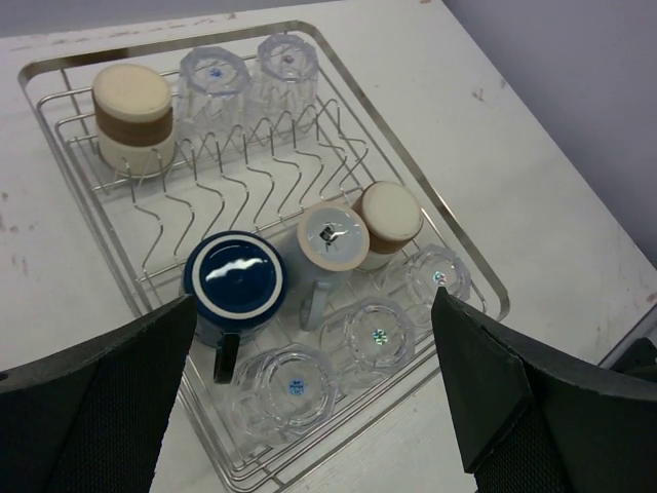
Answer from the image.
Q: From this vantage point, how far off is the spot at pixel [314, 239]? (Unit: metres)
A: approximately 0.344 metres
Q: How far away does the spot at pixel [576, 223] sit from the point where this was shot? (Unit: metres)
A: approximately 0.651 metres
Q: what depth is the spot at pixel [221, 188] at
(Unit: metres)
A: approximately 0.467 metres
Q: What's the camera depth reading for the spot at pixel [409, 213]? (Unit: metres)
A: approximately 0.398 metres
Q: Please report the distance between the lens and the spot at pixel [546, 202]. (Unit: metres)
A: approximately 0.647 metres
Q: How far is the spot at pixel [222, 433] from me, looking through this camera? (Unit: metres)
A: approximately 0.368 metres
